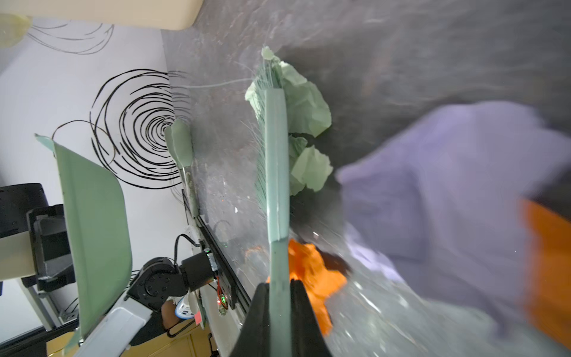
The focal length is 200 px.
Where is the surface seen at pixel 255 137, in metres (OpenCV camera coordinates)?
(-0.024, -0.039, 0.203)

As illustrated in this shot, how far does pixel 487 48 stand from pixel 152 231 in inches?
31.30

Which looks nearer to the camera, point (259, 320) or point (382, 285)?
point (259, 320)

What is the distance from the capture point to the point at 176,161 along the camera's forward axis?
1.690 ft

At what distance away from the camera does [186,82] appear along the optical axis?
1.220 ft

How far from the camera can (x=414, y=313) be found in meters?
0.10

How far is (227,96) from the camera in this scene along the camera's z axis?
237 millimetres

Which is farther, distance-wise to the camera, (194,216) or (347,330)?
(194,216)

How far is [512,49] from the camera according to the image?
2.38 inches

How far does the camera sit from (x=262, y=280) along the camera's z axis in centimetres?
25.9

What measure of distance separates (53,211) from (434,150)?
413 mm

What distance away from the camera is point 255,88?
13.1cm

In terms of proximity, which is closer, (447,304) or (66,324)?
(447,304)

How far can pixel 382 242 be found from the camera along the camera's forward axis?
10.9cm

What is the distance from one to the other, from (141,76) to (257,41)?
51.3cm

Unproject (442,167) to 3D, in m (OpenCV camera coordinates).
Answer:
(0.066, -0.004, 0.080)

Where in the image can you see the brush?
(278, 161)

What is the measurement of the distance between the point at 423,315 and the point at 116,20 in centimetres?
36.8
